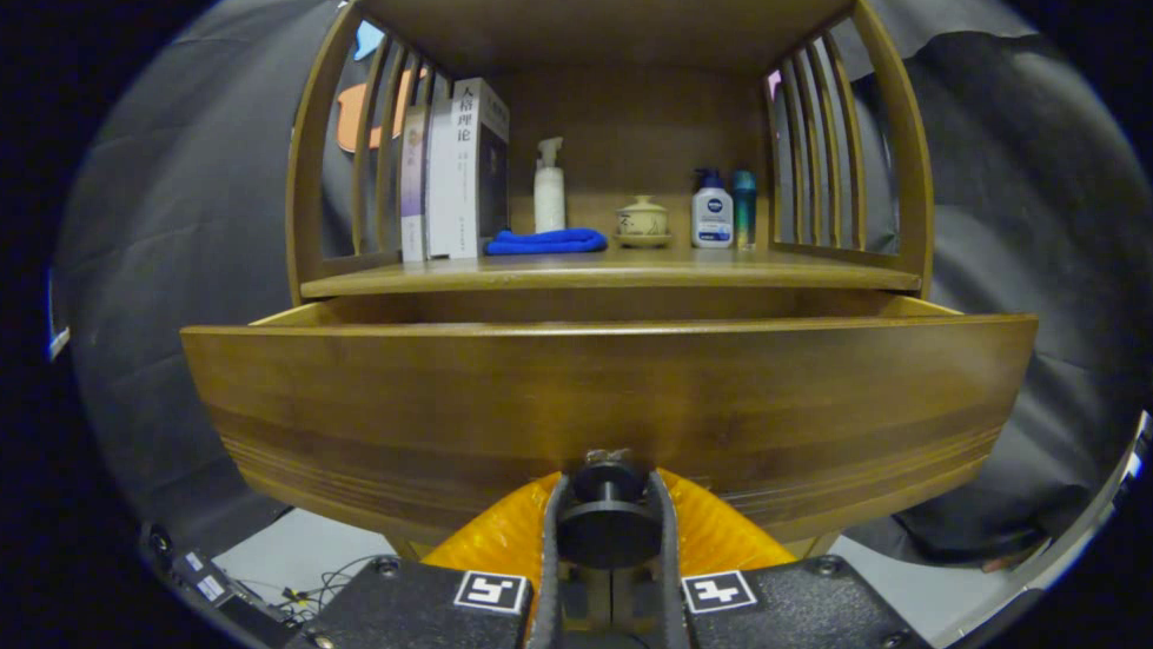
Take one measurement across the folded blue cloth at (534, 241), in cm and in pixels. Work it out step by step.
True size ≈ 14.1 cm
Edges: (489, 243), (605, 239)
Apparent size = √((605 − 489)² + (243 − 239)²) = 116 px
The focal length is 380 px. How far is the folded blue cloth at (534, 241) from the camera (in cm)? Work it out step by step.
Distance = focal length × true size ÷ apparent size = 380 × 14.1 ÷ 116 = 46.2 cm
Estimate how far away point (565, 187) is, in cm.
55.2
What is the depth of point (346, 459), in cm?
14.4
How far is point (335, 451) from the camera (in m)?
0.143
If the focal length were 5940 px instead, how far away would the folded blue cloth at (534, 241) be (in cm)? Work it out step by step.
Distance = focal length × true size ÷ apparent size = 5940 × 14.1 ÷ 116 = 722.0 cm
